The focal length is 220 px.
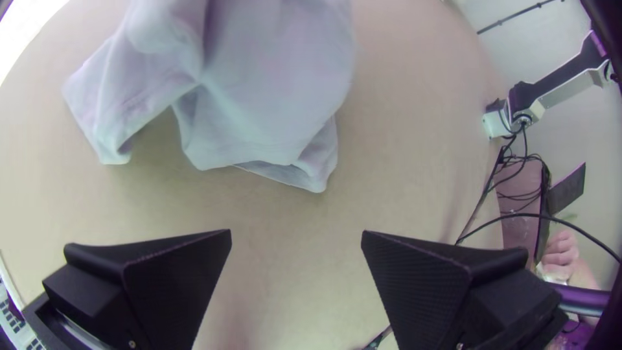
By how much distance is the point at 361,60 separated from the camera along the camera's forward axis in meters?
0.249

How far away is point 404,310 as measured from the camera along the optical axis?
0.067 metres

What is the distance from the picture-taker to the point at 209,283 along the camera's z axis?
0.085 m

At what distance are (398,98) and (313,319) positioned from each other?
0.979ft

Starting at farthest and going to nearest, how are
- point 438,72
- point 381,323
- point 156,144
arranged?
point 438,72 > point 381,323 > point 156,144

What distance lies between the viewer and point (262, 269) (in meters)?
0.209

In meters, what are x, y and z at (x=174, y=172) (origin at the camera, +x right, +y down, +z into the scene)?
(-0.114, -0.006, 0.189)

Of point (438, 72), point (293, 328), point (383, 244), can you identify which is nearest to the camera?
point (383, 244)

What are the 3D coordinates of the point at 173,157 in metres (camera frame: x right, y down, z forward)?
(-0.116, -0.021, 0.189)

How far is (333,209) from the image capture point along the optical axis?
0.758ft

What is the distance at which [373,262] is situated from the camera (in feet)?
0.315

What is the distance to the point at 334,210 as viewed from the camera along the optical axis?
23.1 cm

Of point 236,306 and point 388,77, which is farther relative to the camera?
point 388,77

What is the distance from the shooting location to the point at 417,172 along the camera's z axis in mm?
267

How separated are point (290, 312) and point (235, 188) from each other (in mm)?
148

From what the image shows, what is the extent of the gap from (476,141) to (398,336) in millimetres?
419

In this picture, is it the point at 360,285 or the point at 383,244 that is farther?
the point at 360,285

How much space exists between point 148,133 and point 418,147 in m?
0.322

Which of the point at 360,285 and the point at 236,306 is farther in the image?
the point at 360,285

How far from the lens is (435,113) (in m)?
0.284

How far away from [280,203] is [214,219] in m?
0.066

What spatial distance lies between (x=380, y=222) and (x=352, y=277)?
72 millimetres

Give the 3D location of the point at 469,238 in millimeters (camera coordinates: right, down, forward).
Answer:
(319, 108, 308)
